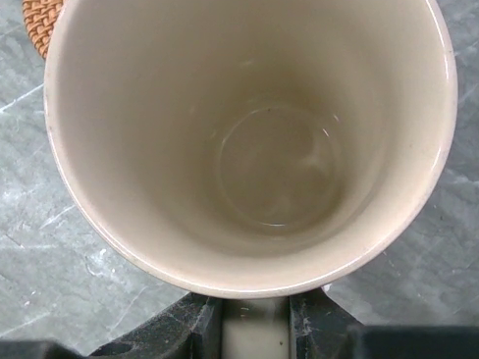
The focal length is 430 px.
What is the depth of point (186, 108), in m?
0.160
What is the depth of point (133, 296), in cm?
25.1
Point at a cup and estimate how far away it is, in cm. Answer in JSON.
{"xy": [249, 103], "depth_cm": 20.7}
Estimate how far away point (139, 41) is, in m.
0.117
